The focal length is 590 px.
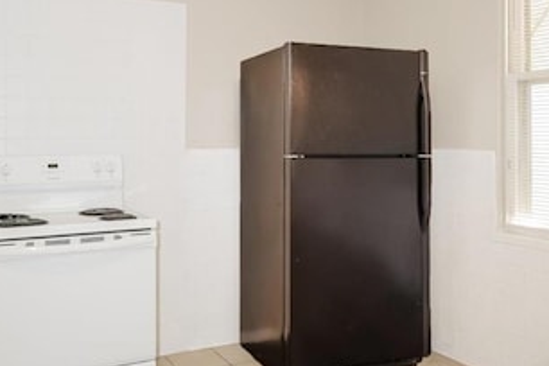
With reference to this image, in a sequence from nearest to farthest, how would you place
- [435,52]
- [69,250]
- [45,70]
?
[69,250] → [45,70] → [435,52]

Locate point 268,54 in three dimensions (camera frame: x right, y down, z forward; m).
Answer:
(-0.04, -0.71, 3.17)

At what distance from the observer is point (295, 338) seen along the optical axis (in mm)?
3072

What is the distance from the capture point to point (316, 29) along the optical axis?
3903mm

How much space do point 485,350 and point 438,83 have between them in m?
1.48

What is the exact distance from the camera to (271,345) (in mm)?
3254

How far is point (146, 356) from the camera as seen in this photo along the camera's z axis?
270 centimetres

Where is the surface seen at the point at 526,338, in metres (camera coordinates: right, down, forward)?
(1.23, 0.75, 3.11)

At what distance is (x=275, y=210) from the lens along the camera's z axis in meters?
3.14

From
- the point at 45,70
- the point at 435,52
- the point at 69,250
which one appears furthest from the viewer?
the point at 435,52

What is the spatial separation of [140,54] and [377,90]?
1324 mm

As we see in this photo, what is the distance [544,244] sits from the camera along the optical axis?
2982 millimetres

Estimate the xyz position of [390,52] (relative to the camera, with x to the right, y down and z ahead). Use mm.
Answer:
(610, -699, 3134)

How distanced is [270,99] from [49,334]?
1580mm

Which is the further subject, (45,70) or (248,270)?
(248,270)

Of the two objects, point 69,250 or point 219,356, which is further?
point 219,356

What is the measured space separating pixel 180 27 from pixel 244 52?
1.52 feet

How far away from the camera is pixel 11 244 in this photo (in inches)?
93.1

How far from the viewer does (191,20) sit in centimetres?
340

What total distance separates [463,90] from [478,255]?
0.90 meters

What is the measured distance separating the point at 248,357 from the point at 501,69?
2.11 m

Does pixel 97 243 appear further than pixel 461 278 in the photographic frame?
No

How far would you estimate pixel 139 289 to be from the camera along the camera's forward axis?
266cm
